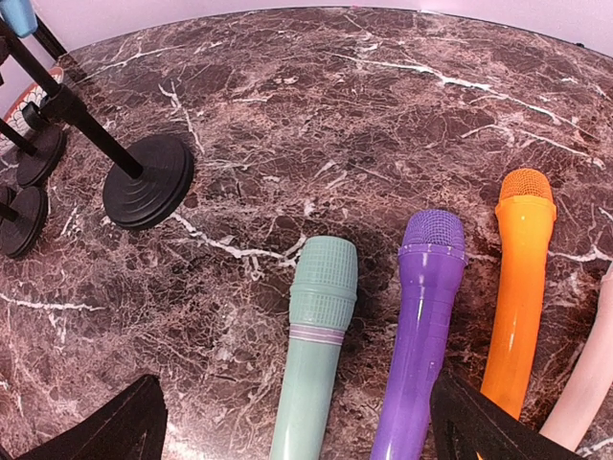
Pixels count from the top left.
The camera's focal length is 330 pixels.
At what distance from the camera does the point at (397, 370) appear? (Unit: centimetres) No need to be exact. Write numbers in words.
Nineteen centimetres.

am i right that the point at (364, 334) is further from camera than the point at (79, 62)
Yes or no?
No.

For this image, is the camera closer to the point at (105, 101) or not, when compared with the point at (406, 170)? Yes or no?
No.

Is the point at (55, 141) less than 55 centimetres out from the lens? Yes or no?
Yes.

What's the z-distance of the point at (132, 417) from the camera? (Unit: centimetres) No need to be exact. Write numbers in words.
Seven centimetres.

